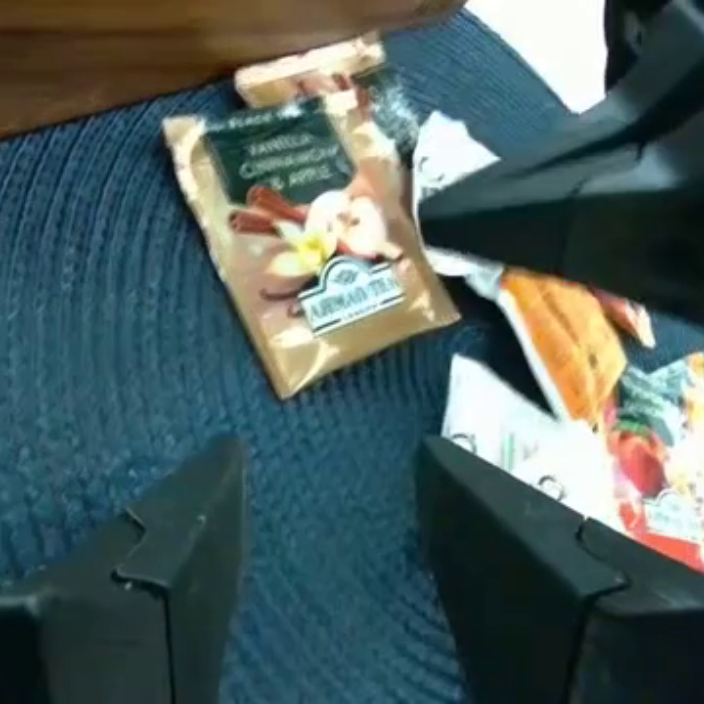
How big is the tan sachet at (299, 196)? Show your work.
Real size ≈ 7.6 cm
Endpoints: (262, 110), (368, 354)
Size in pixels = √((368 - 262)² + (354 - 110)²) = 266 px
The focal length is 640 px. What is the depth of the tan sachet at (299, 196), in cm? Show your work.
Depth = focal length · real size / size in pixels = 640 · 7.6 / 266 = 18.3 cm
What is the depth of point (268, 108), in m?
0.182
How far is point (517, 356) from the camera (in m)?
0.215
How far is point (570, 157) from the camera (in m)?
0.154
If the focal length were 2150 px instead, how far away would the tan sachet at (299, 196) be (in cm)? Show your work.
Depth = focal length · real size / size in pixels = 2150 · 7.6 / 266 = 61.4 cm
